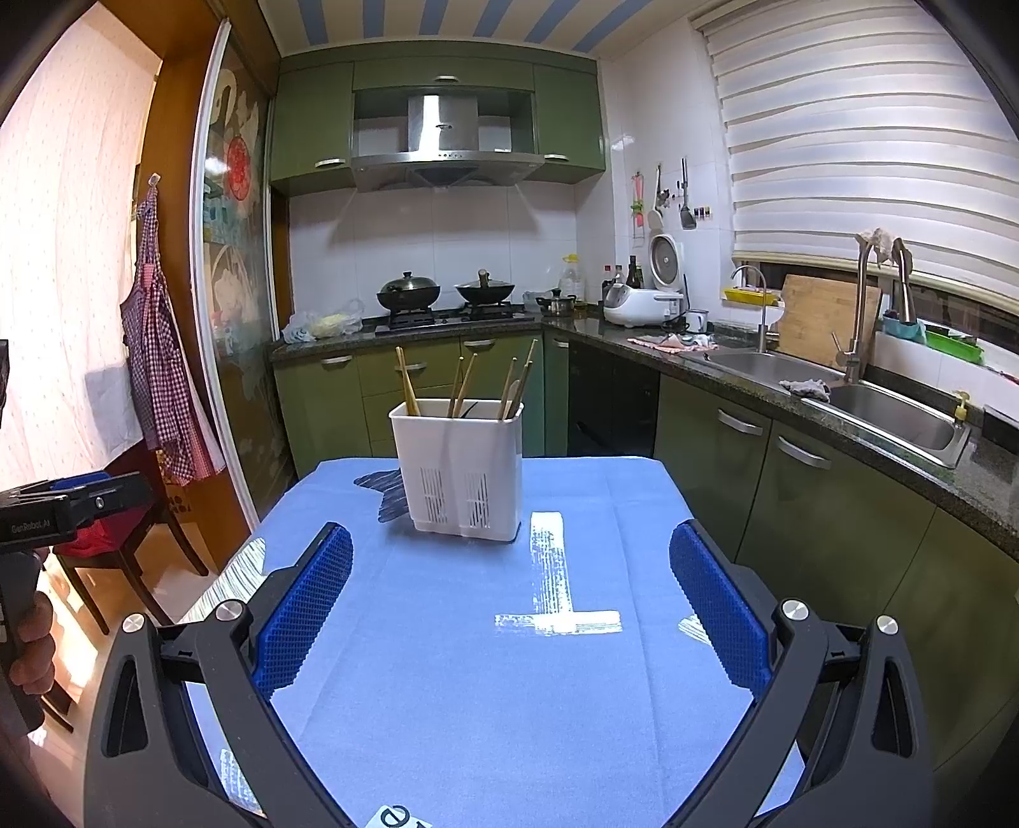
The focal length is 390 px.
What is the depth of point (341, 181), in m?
1.662
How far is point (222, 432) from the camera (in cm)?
103.2
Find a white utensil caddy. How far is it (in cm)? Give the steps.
Position in the image: (460, 469)
Endpoints: (400, 468), (521, 471)
Apparent size = sqrt((521 - 400)^2 + (471 - 468)^2) = 121 px
Real size: about 14.2 cm
Distance = focal length * real size / apparent size = 390 * 14.2 / 121 = 45.8 cm
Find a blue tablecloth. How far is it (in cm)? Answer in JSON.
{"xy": [484, 669], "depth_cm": 28.8}
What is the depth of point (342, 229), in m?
1.900
